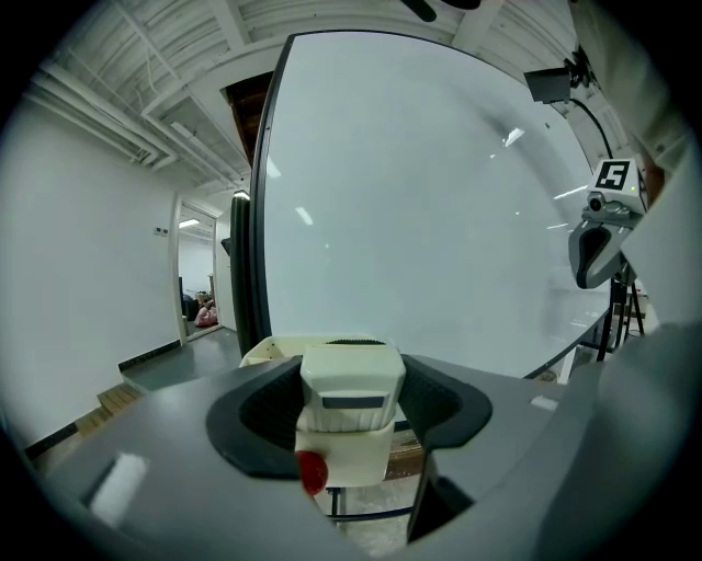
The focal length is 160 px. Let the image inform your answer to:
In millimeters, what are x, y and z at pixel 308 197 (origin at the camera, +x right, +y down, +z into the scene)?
(-49, -98, 182)

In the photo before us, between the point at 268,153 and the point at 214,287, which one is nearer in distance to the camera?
the point at 268,153

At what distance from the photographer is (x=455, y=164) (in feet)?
0.611

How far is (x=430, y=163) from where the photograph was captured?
185 mm

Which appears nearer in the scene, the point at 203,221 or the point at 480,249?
the point at 480,249

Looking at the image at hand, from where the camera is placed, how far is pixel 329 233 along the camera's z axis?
0.603ft

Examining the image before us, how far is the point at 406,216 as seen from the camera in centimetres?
18.6

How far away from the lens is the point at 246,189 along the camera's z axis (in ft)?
7.611

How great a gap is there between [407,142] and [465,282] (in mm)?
206

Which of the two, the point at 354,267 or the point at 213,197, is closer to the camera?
the point at 354,267

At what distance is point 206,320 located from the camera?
96.28 inches

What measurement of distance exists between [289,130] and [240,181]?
287.6cm

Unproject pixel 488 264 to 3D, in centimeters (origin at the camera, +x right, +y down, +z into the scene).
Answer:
(19.3, -2.2, 19.1)

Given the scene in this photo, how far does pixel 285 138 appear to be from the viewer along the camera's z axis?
0.179 metres

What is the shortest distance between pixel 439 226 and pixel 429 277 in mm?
67

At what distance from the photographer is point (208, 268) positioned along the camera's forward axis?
3.274m

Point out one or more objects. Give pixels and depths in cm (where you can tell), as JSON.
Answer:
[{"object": "open doorway", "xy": [203, 274], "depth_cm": 312.4}, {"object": "white ribbed ceiling", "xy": [166, 76]}]

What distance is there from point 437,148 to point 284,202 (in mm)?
226
